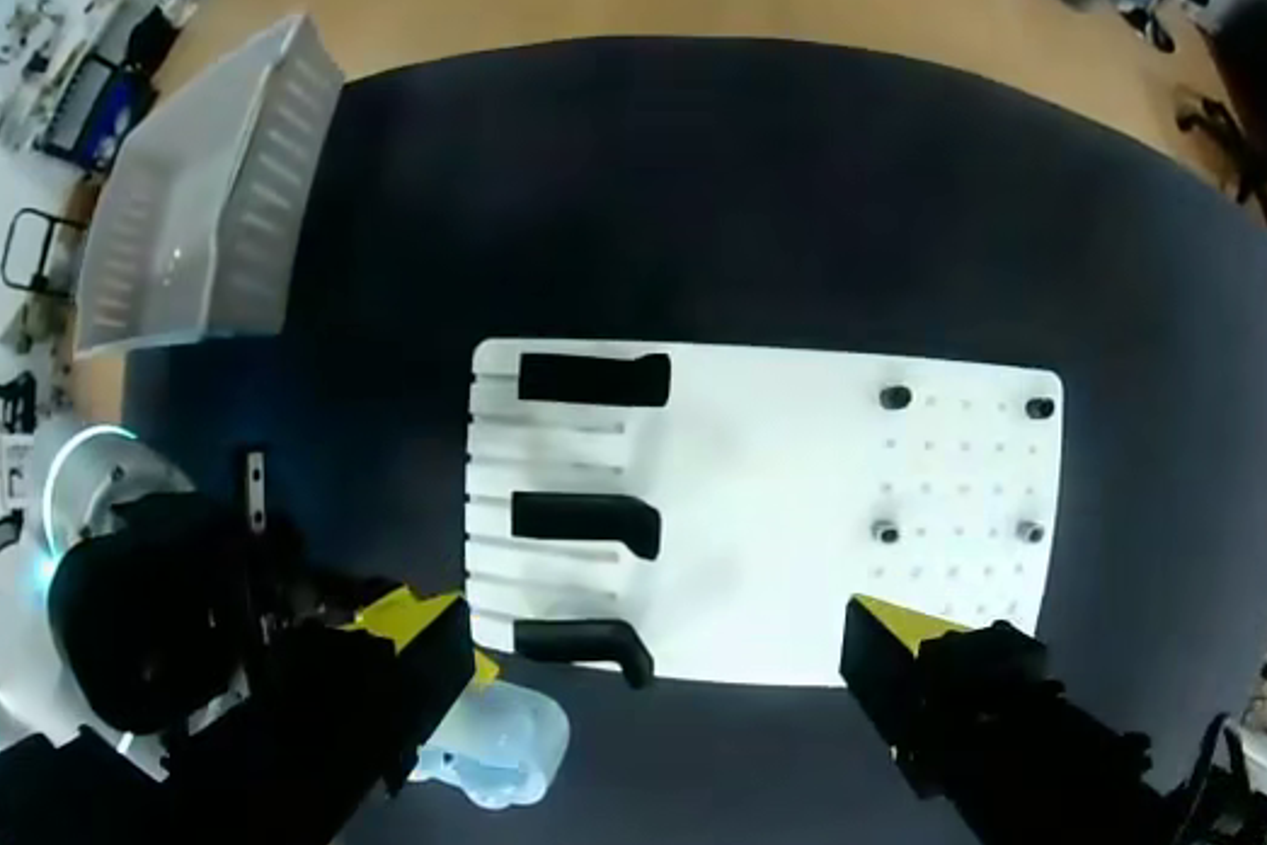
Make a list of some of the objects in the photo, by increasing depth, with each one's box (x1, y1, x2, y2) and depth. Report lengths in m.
black plastic handle: [518, 353, 671, 407], 0.199 m
black plastic handle: [511, 492, 661, 562], 0.204 m
black plastic handle: [514, 620, 654, 690], 0.212 m
white pegboard: [465, 339, 1064, 685], 0.223 m

